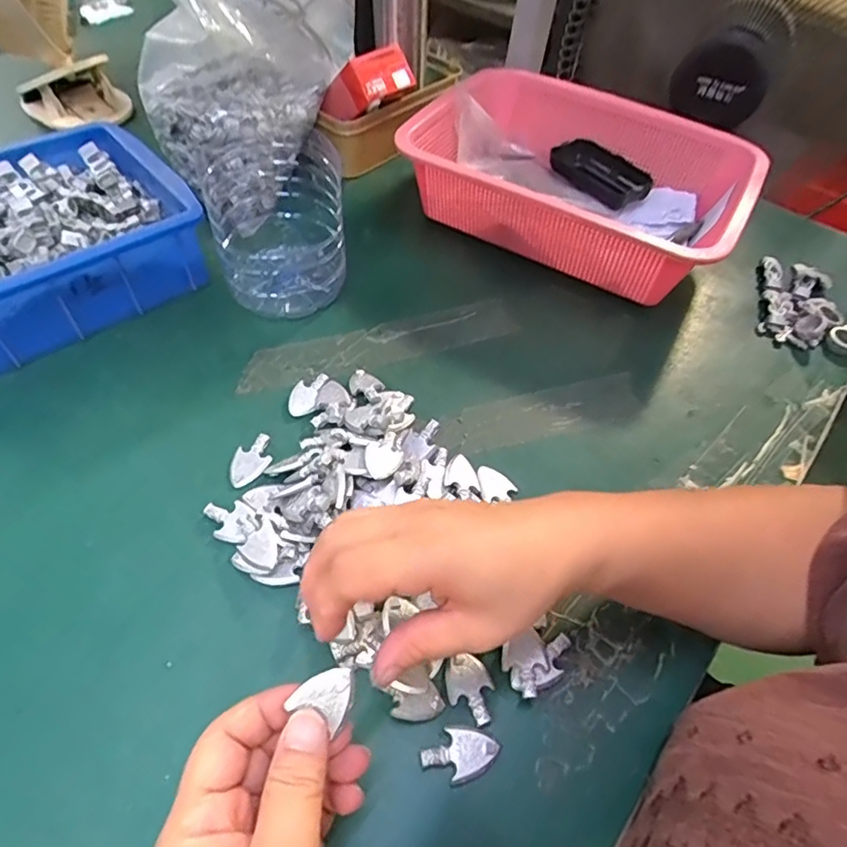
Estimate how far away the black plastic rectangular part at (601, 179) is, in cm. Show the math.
Endpoints: (554, 146), (643, 199)
Physical span ≈ 10.5 cm
Apparent span = √((643 − 554)² + (199 − 146)²) = 104 px
Focal length ≈ 550 px
Depth = focal length × physical span / apparent span = 550 × 10.5 / 104 = 55.5 cm
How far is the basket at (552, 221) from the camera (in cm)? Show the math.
Endpoints: (413, 116), (736, 245)
Physical span ≈ 33.6 cm
Apparent span = √((736 − 413)² + (245 − 116)²) = 348 px
Depth = focal length × physical span / apparent span = 550 × 33.6 / 348 = 53.1 cm
